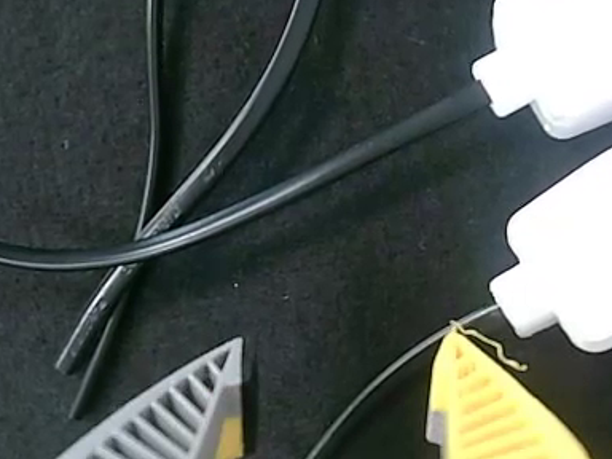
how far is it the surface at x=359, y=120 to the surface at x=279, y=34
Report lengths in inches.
1.1
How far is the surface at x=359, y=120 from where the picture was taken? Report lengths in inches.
6.2
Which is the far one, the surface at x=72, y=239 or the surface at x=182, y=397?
surface at x=72, y=239
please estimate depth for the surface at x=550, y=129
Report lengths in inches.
5.4
